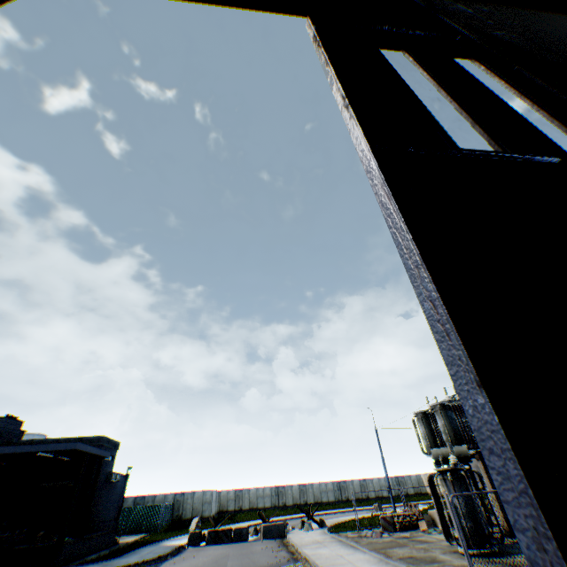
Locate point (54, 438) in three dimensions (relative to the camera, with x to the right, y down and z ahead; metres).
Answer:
(-17.89, 12.14, 22.14)

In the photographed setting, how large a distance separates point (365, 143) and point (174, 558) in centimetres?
2351

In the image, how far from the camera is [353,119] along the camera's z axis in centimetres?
346

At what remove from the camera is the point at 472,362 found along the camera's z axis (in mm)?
1632

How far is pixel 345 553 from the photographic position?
526 inches

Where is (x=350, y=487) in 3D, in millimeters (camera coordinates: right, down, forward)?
(11782, 35971, 49938)

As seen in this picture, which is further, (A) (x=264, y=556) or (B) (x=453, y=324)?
(A) (x=264, y=556)

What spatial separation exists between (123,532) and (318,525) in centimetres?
2166

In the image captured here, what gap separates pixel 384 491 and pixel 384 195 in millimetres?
62942

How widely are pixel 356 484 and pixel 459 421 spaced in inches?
1649

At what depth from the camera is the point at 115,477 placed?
23.9 m

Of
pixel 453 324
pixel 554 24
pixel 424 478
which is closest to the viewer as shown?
pixel 453 324

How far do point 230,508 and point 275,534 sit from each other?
3202 cm

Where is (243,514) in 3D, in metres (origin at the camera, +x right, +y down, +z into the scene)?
(-5.85, 33.50, 41.16)

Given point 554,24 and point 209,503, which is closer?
point 554,24

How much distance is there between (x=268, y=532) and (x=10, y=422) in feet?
74.5

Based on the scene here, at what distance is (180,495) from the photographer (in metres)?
37.1

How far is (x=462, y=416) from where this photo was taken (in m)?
18.4

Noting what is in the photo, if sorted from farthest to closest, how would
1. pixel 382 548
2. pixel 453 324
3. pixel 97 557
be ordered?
pixel 97 557 → pixel 382 548 → pixel 453 324

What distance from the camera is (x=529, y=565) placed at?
1.28m

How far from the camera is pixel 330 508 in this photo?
135 feet

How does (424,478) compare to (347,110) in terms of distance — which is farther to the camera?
(424,478)

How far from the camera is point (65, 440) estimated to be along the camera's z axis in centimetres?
2214
